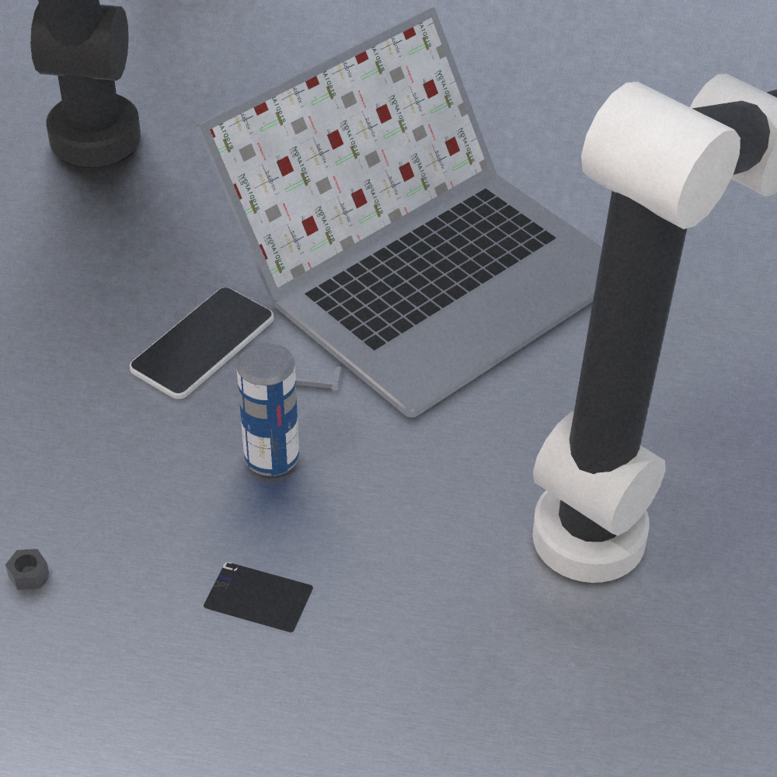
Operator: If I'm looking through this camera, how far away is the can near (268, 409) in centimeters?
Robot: 151
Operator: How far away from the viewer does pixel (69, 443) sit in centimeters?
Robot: 161
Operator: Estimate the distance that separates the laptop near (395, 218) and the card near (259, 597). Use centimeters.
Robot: 51
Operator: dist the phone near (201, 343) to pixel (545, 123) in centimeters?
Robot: 54
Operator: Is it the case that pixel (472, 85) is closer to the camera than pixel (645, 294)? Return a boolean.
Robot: False
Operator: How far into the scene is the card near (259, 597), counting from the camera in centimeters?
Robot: 148
